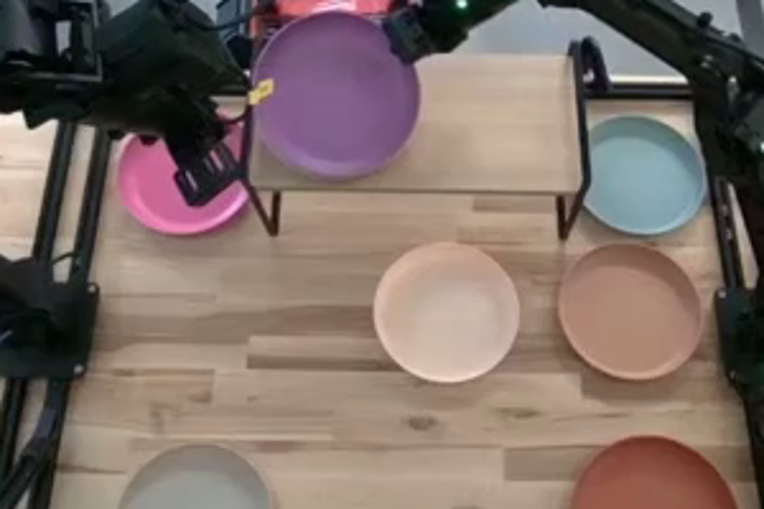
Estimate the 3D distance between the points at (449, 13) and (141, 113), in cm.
37.2
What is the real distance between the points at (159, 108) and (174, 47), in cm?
10.3
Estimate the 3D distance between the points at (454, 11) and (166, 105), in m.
0.346
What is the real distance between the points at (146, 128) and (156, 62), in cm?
10.5
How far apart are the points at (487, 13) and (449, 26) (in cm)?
4.6
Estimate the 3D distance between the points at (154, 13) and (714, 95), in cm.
49.2
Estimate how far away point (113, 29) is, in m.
0.572
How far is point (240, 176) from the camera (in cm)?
69.1
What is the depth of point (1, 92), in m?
0.547
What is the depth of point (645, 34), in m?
0.745
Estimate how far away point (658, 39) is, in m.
0.739
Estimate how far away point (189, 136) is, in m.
0.700
